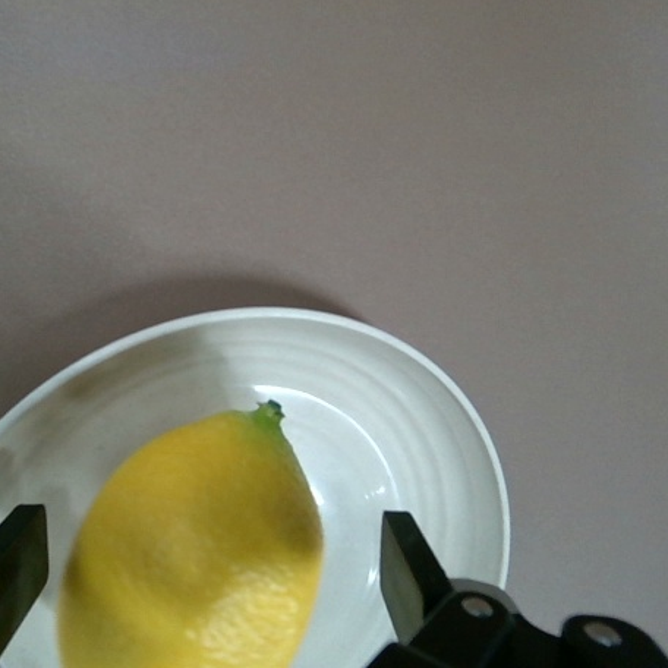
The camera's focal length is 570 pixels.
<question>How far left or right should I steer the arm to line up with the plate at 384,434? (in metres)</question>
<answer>0.056 metres to the right</answer>
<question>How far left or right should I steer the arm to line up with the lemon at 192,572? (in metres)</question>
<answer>0.004 metres to the left</answer>
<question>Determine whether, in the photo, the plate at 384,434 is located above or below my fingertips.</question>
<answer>above</answer>
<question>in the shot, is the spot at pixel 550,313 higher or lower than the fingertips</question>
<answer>higher</answer>
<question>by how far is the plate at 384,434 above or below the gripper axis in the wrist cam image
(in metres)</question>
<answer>0.021 metres up</answer>
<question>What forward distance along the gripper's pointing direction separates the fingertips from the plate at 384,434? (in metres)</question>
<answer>0.033 metres</answer>
